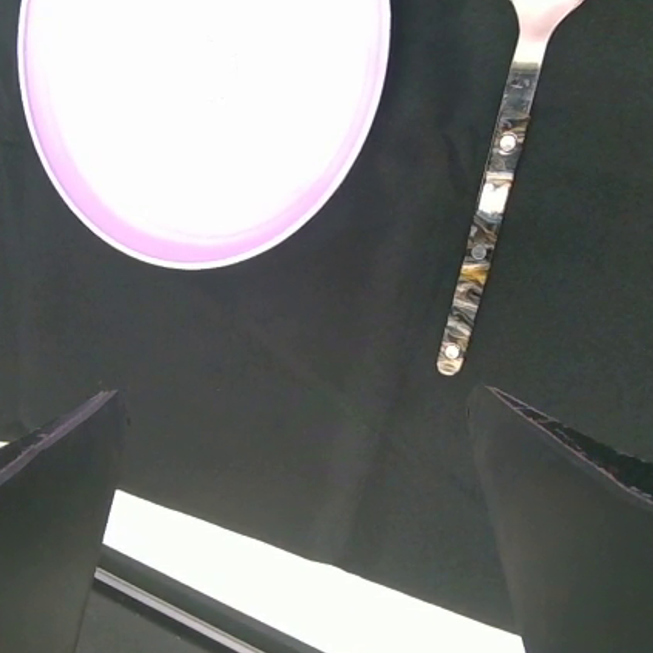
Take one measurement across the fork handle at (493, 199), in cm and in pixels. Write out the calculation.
Actual size ≈ 15.1 cm
Opposite edges: (449, 376), (533, 40)
Apparent size = √((533 - 449)² + (376 - 40)²) = 346 px
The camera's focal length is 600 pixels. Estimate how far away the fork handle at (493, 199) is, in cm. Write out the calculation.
Distance = focal length × actual size / apparent size = 600 × 15.1 / 346 = 26.2 cm
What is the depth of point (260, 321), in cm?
32.7
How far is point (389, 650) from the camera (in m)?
0.331
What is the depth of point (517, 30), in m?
0.254
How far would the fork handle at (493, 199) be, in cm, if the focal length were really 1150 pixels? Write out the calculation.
Distance = focal length × actual size / apparent size = 1150 × 15.1 / 346 = 50.2 cm
